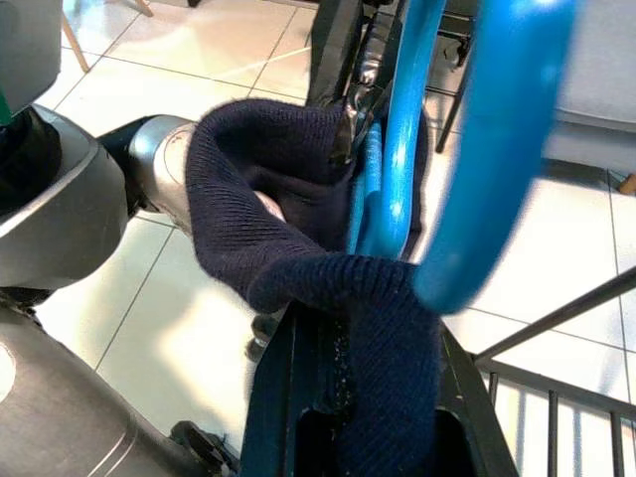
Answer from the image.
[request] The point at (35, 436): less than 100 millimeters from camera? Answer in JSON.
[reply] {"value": false}
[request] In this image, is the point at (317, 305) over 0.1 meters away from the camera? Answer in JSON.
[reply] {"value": false}
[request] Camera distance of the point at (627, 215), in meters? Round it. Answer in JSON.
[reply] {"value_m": 1.02}
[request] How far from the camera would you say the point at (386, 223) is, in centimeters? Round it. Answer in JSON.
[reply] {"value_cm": 8}
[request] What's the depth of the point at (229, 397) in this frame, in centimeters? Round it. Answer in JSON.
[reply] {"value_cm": 83}
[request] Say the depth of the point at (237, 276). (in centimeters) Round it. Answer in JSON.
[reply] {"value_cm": 9}
